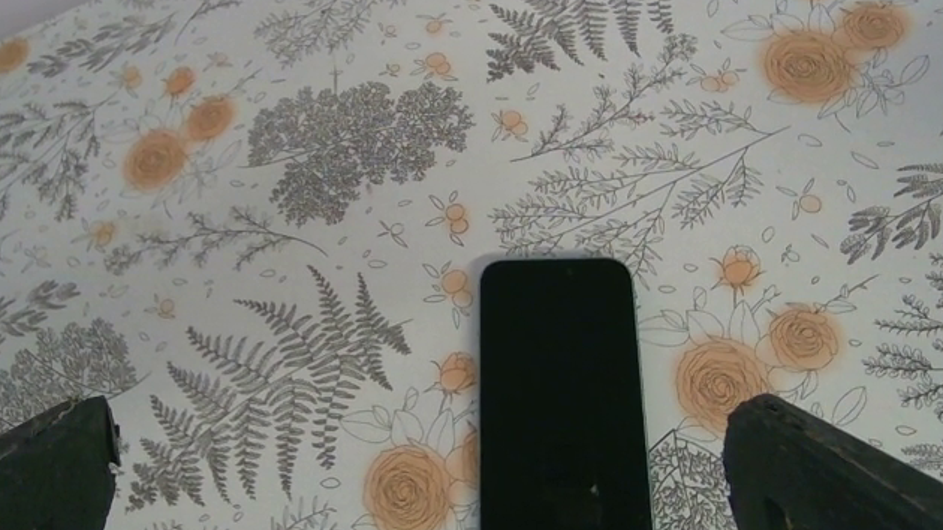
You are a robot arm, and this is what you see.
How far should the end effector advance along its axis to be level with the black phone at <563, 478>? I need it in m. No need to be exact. about 0.13 m
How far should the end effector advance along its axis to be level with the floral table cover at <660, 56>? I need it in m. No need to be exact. about 0.28 m
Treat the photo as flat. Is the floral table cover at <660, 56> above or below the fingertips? above
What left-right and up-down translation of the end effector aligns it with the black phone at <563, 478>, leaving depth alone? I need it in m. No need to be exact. 0.06 m right, 0.15 m down
